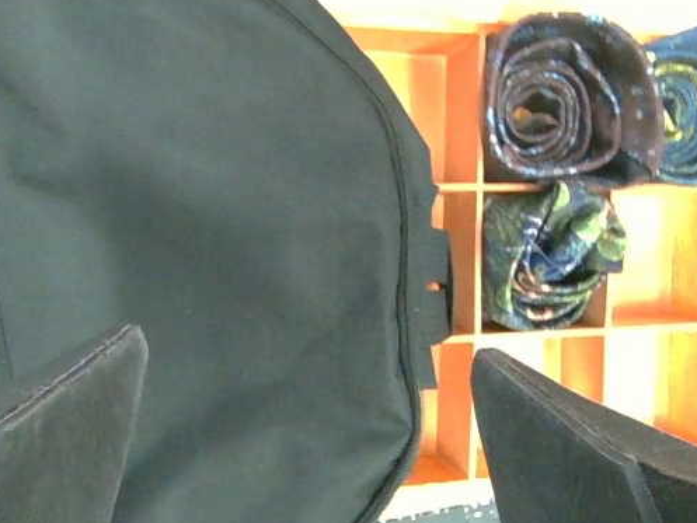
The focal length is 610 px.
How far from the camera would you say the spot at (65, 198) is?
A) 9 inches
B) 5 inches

A

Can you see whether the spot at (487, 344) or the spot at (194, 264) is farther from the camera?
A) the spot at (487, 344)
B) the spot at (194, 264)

A

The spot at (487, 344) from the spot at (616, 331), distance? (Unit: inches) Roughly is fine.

3 inches

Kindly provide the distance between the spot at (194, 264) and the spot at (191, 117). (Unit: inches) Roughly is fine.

2 inches

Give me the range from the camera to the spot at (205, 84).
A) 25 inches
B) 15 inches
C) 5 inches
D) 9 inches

D

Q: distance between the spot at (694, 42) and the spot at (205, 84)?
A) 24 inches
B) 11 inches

B

